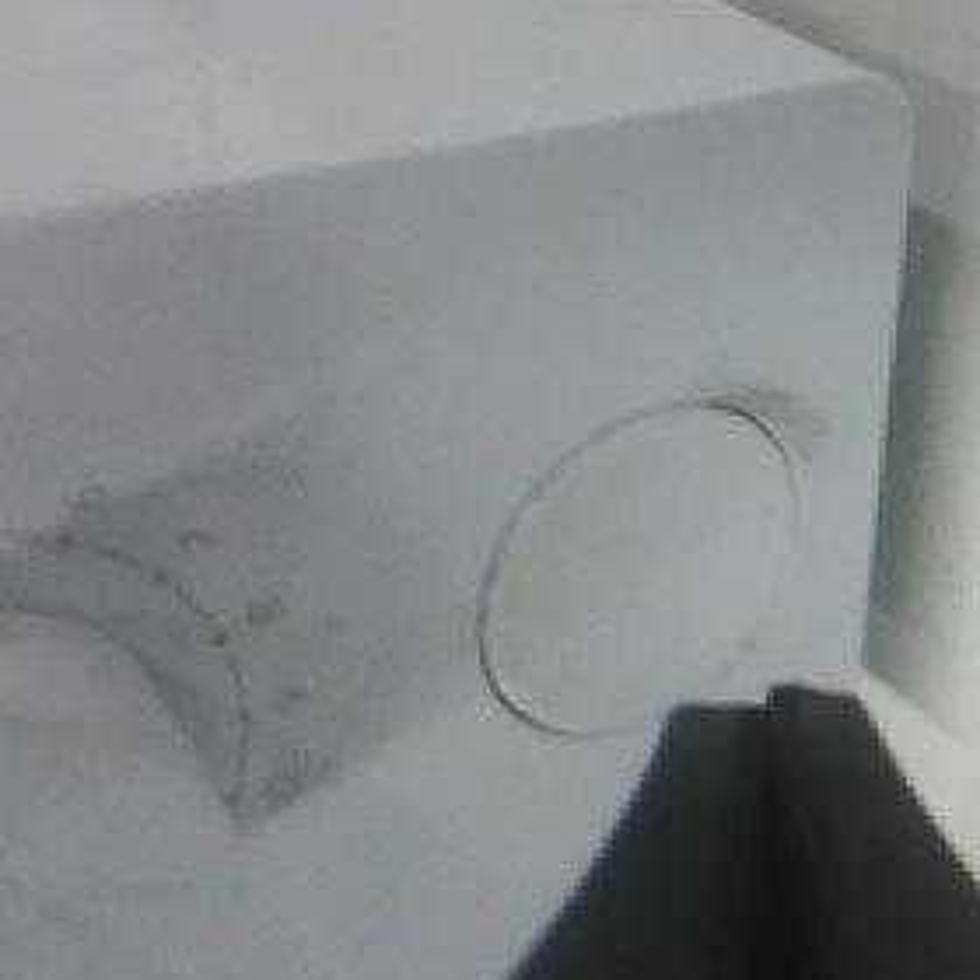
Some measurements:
Side to side, the width of the round button at (642,565) is about 3.5 centimeters.
Relative to the camera, the round button at (642,565) sits at a depth of 16.2 centimeters.
